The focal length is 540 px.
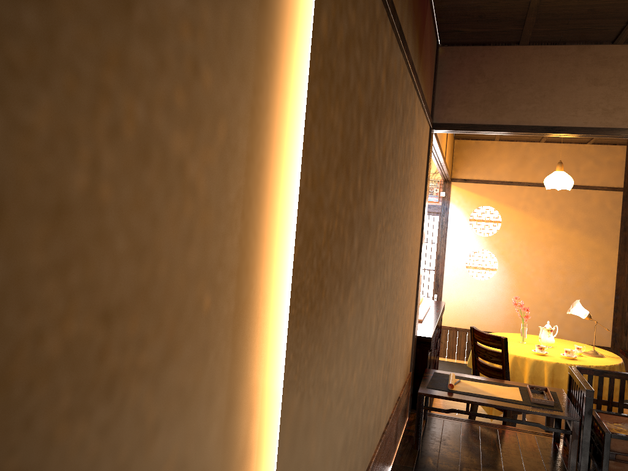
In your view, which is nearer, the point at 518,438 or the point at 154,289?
the point at 154,289

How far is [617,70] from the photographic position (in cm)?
352

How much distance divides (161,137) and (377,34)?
1187 millimetres

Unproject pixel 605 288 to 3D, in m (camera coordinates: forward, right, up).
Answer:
(6.99, 3.75, -0.88)

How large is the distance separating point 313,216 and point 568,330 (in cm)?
696

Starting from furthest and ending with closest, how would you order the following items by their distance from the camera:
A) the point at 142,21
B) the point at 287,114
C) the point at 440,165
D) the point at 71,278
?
the point at 440,165, the point at 287,114, the point at 142,21, the point at 71,278

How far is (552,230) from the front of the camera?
7.19 metres

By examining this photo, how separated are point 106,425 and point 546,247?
738 centimetres

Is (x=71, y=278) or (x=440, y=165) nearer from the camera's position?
(x=71, y=278)

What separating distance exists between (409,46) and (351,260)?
1262mm

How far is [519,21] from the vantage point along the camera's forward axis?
3303 millimetres

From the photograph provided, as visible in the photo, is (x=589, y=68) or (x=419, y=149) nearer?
(x=419, y=149)

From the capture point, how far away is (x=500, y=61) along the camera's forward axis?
3.72 metres

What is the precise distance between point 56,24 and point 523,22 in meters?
3.37

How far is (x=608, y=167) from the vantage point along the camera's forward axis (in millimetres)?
7022

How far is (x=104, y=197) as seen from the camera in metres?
0.58

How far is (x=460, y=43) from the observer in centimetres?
378

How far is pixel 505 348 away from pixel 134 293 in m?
4.04

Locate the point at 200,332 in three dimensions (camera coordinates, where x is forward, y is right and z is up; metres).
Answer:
(0.83, -0.17, -0.17)

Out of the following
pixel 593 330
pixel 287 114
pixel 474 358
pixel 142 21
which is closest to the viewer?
pixel 142 21

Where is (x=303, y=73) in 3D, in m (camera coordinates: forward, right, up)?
(1.24, -0.02, 0.33)

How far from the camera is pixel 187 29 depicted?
28.2 inches

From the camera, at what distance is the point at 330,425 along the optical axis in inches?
58.3
